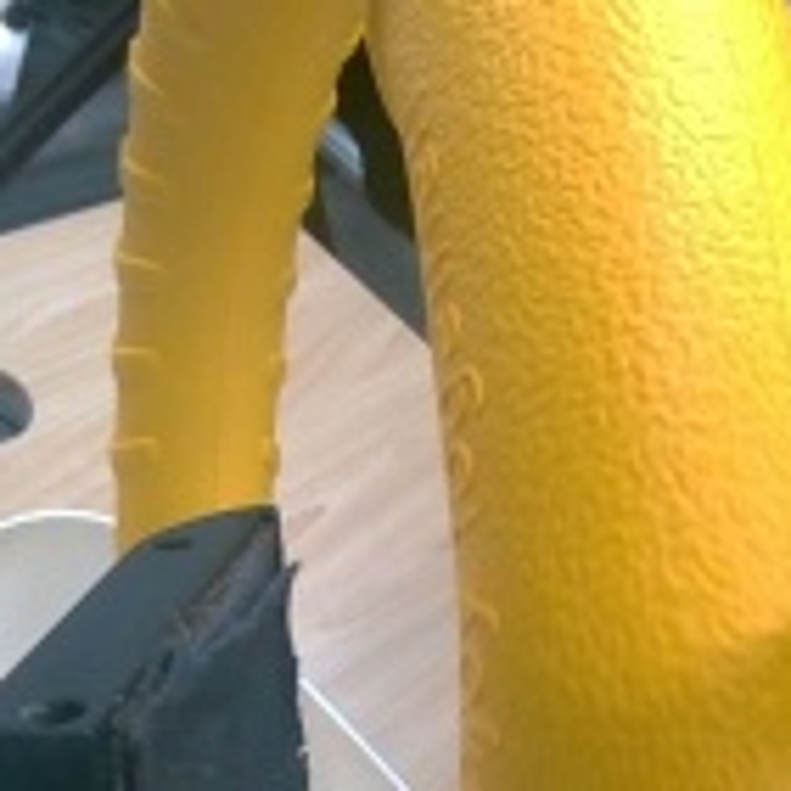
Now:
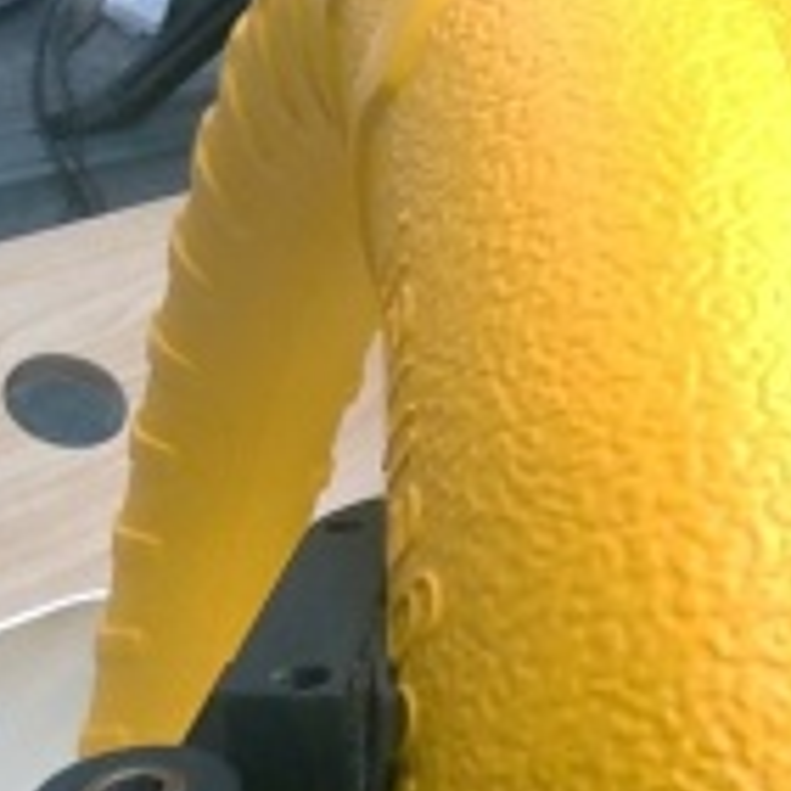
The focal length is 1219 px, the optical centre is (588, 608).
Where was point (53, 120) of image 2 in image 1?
out of view
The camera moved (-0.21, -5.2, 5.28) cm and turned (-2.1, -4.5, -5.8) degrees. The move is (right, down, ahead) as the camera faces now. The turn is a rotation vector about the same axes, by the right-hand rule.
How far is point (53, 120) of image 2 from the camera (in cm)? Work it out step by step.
In image 1: out of view, so can't triangulate
Depth ≈ 147.7 cm
